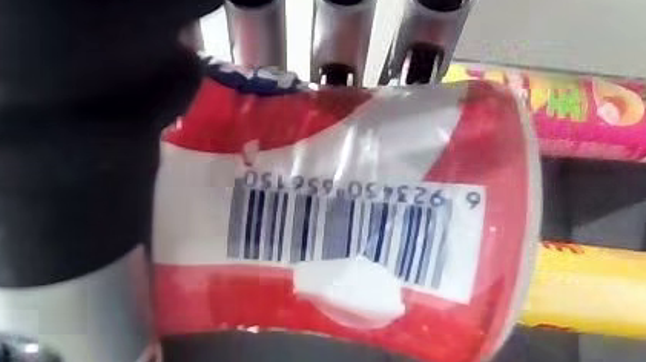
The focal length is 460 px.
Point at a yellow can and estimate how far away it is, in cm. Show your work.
Position in the image: (629, 292)
Edges: (630, 338), (640, 252)
Apparent size = sqrt((640 - 630)^2 + (338 - 252)^2) = 87 px
Actual size ≈ 5.2 cm
Distance = focal length * actual size / apparent size = 460 * 5.2 / 87 = 27.5 cm
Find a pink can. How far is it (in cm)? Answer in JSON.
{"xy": [606, 117], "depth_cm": 30.3}
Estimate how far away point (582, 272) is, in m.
0.275
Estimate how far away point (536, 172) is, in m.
0.087
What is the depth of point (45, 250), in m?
0.063
